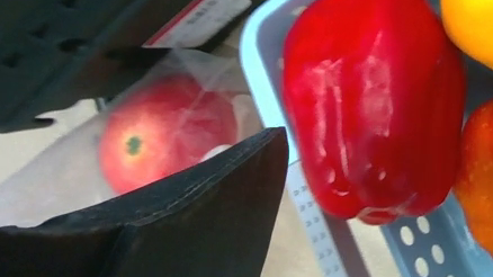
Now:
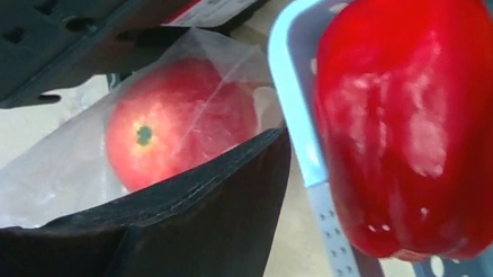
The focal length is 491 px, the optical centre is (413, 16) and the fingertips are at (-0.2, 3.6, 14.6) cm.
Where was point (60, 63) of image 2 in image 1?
[52, 84]
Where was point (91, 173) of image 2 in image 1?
[87, 183]
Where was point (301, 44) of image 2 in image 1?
[269, 46]
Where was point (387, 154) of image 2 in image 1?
[344, 127]
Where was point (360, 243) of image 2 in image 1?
[329, 207]
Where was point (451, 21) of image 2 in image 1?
[392, 9]
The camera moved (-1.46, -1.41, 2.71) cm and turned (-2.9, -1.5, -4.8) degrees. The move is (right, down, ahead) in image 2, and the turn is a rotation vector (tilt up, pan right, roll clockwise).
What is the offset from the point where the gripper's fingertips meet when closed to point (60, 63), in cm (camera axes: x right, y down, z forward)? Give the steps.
Same point in image 1: (52, 84)
Lens distortion: small
With the camera's turn undone = (52, 84) rotated by (2.9, 1.5, 4.8) degrees = (70, 29)
Shift in y = 29 - 63 = -34 px
Pixels from centre = 29 - 16 = 13 px
Depth = (focal length · move down - pixels from centre · move ahead) / shift = (491 · (-1.41) - 13 · 2.71) / (-34) = (-692.31 - 35.23) / (-34) = -727.54 / (-34) = 21.4 cm
Right of the camera ≈ -15.7 cm
Down from the camera ≈ 2.1 cm
From the fingertips = (right, down, depth) - fingertips = (-15.7, 2.1, 21.4) - (-0.2, 3.6, 14.6) = (-15.5, -1.5, 6.8) cm
Between the fingers? no
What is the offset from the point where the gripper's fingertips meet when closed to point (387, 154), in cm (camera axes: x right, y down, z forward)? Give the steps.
Same point in image 1: (344, 127)
Lens distortion: small
With the camera's turn undone = (344, 127) rotated by (2.9, 1.5, 4.8) degrees = (350, 95)
Shift in y = 95 - 154 = -59 px
Pixels from centre = 95 - 16 = 79 px
Depth = (focal length · move down - pixels from centre · move ahead) / shift = (491 · (-1.41) - 79 · 2.71) / (-59) = (-692.31 - 214.09) / (-59) = -906.4 / (-59) = 15.4 cm
Right of the camera = (x - centre x) · depth / focal length = (387 - 413) · 15.4 / 491 = -0.8 cm
Down from the camera = (y - centre y) · depth / focal length = (154 - 16) · 15.4 / 491 = 4.3 cm
From the fingertips = (right, down, depth) - fingertips = (-0.8, 4.3, 15.4) - (-0.2, 3.6, 14.6) = (-0.6, 0.7, 0.8) cm
Between the fingers? maybe
